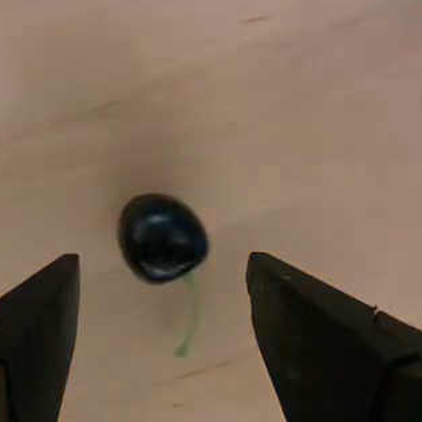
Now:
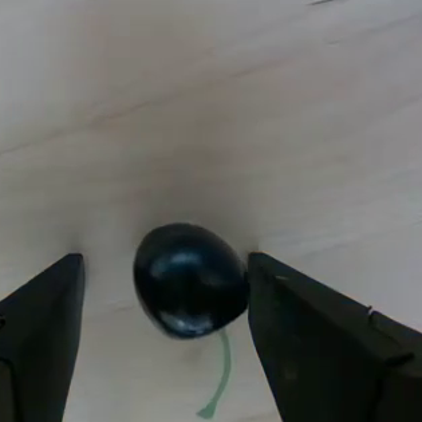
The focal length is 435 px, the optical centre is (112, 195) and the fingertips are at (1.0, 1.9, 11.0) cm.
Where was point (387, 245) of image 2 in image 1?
[312, 208]
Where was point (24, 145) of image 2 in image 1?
[17, 139]
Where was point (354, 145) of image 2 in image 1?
[280, 129]
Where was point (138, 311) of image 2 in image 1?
[122, 268]
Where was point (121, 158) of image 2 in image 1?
[96, 147]
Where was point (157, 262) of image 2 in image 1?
[138, 224]
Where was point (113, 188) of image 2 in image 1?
[90, 170]
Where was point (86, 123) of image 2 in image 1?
[66, 120]
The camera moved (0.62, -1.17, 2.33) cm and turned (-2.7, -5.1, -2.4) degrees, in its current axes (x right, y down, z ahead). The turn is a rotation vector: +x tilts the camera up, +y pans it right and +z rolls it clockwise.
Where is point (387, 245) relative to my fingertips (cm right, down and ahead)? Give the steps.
In image 1: (312, 208)
Lens distortion: small
Without the rotation = (312, 208) rotated by (2.7, 5.1, 2.4) degrees = (361, 197)
Disparity in y = 197 - 245 = -48 px
Pixels from centre = 197 - 195 = 2 px
Depth = (focal length * move down - pixels from centre * move ahead) / disparity = (435 * (-1.17) - 2 * 2.33) / (-48) = (-508.95 - 4.66) / (-48) = -513.61 / (-48) = 10.7 cm
Right of the camera = (x - centre x) * depth / focal length = (387 - 112) * 10.7 / 435 = 6.8 cm
Down from the camera = (y - centre y) * depth / focal length = (245 - 195) * 10.7 / 435 = 1.2 cm
From the fingertips = (right, down, depth) - fingertips = (6.8, 1.2, 10.7) - (1.0, 1.9, 11.0) = (5.8, -0.7, -0.3) cm
Between the fingers? no
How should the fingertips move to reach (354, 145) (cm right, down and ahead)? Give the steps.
In image 1: (280, 129)
Lens distortion: small
Without the rotation = (280, 129) rotated by (2.7, 5.1, 2.4) degrees = (331, 113)
Disparity in y = 113 - 145 = -32 px
Pixels from centre = 113 - 195 = -82 px
Depth = (focal length * move down - pixels from centre * move ahead) / disparity = (435 * (-1.17) - (-82) * 2.33) / (-32) = (-508.95 - (-191.06)) / (-32) = -317.89 / (-32) = 9.9 cm
Right of the camera = (x - centre x) * depth / focal length = (354 - 112) * 9.9 / 435 = 5.5 cm
Down from the camera = (y - centre y) * depth / focal length = (145 - 195) * 9.9 / 435 = -1.1 cm
From the fingertips = (right, down, depth) - fingertips = (5.5, -1.1, 9.9) - (1.0, 1.9, 11.0) = (4.5, -3.0, -1.1) cm
Between the fingers? no
